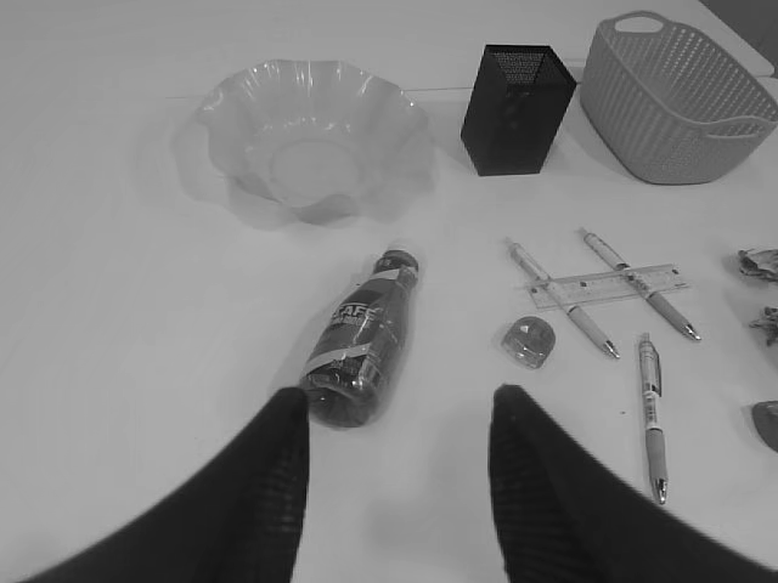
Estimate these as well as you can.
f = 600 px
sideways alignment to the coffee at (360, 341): Left: 2.4 centimetres.
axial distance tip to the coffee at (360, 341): 25.8 centimetres.
